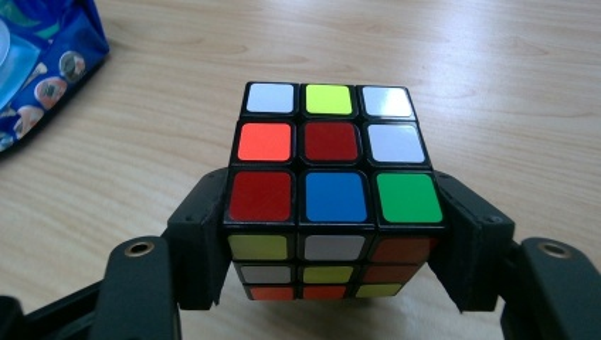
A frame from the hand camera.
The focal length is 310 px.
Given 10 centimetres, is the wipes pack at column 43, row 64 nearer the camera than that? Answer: No.
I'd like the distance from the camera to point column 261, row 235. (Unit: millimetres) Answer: Roughly 69 millimetres.
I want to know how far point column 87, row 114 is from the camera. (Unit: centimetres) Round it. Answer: Roughly 21 centimetres.
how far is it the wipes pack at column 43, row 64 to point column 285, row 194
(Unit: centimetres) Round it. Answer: Roughly 22 centimetres.
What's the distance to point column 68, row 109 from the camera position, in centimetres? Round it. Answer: Roughly 21 centimetres.
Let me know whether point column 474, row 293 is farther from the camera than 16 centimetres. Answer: No.
